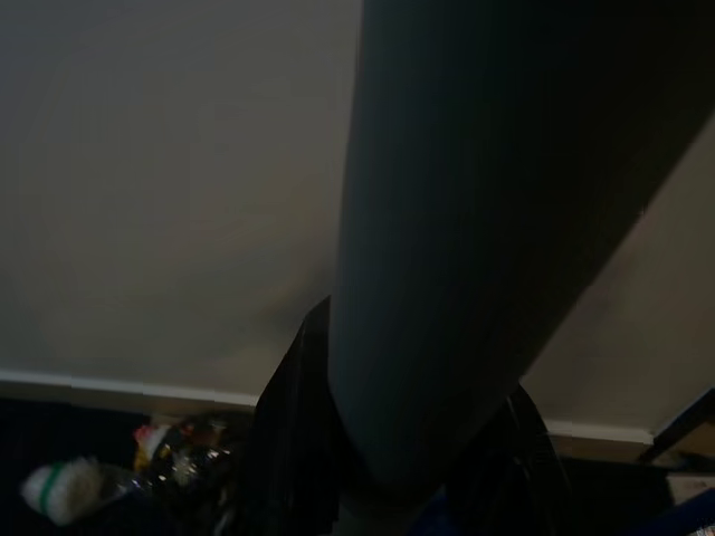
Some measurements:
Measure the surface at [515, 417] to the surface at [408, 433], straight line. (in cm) 2 cm
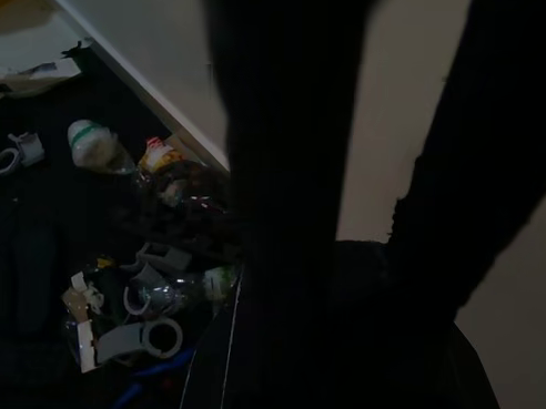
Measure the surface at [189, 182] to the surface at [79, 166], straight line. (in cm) 13 cm
